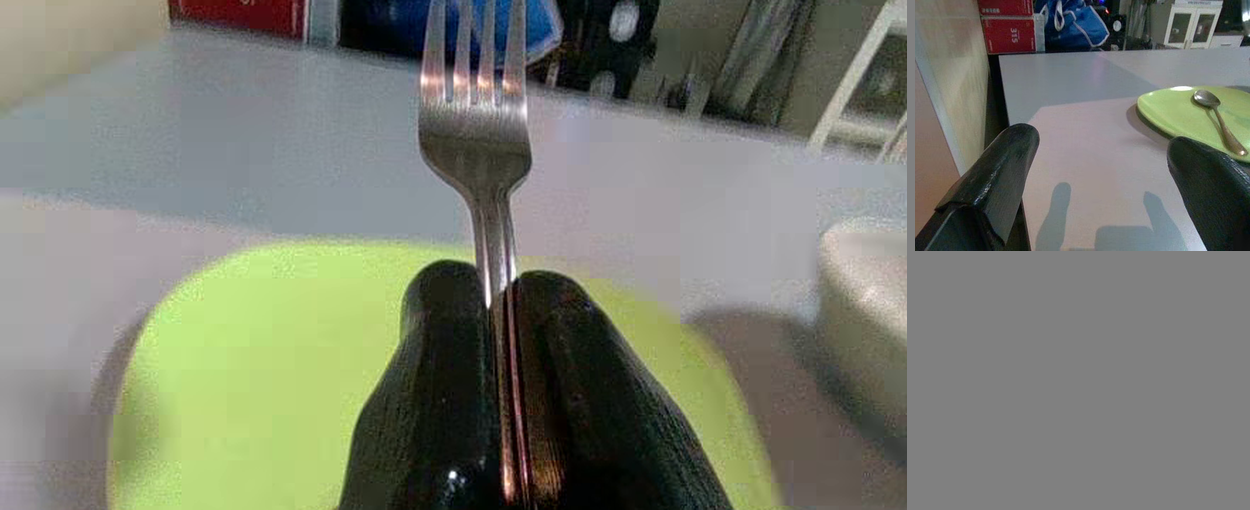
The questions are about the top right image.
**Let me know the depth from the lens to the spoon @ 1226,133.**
279 mm

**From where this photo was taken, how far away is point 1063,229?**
162 mm

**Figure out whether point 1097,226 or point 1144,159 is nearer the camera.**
Point 1097,226

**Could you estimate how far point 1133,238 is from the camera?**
158 mm

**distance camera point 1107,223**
168 mm

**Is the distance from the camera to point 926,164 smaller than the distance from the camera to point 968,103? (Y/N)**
Y

